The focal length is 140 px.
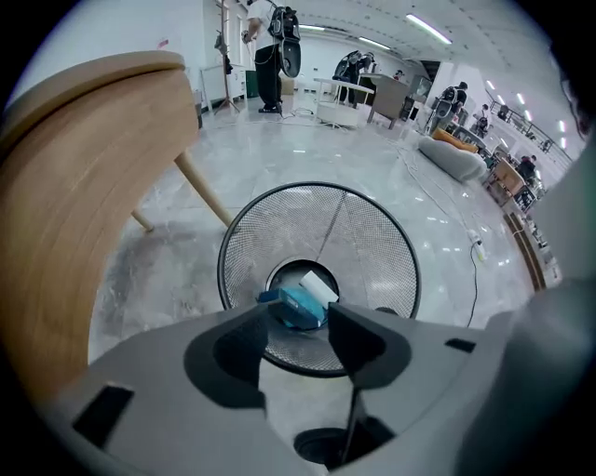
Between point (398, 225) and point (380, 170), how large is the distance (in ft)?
2.73

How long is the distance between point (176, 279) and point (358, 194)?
532mm

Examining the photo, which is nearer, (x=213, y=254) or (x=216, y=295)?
(x=216, y=295)

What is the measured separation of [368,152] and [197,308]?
1324 mm

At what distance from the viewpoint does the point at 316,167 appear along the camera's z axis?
709 mm

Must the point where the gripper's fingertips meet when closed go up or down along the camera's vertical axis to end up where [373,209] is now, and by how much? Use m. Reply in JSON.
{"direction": "up", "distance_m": 0.096}

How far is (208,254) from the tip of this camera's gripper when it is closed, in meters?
0.42

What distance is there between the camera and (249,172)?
64.3cm

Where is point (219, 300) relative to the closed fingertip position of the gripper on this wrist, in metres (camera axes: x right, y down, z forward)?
(-0.225, 0.122, 0.228)

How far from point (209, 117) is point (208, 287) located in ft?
7.44

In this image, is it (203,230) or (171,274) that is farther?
(203,230)

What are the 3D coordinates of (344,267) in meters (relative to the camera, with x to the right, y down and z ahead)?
(0.141, 0.093, 0.417)

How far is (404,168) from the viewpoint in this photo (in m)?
0.87

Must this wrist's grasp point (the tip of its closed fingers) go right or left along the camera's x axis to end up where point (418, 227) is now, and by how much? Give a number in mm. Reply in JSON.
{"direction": "right", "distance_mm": 567}

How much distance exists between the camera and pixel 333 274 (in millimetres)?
403

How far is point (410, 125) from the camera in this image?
9.329ft

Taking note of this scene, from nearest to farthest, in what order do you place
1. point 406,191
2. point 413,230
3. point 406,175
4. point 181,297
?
point 181,297 < point 413,230 < point 406,191 < point 406,175

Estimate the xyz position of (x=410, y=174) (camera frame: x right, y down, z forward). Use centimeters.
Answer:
(83.9, -47.3, 84.1)

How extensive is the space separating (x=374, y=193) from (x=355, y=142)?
27.34 inches

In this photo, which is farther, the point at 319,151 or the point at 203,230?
the point at 319,151

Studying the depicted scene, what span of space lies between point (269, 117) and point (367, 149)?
1.11m

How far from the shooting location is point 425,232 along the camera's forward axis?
0.54 metres

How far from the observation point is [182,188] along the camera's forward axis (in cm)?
56.2

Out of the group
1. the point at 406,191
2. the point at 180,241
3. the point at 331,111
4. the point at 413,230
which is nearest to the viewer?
the point at 180,241

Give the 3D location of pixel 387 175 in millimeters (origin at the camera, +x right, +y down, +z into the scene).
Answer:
(572, -397, 770)

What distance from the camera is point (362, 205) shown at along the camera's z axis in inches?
8.22

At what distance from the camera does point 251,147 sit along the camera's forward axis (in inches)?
31.62
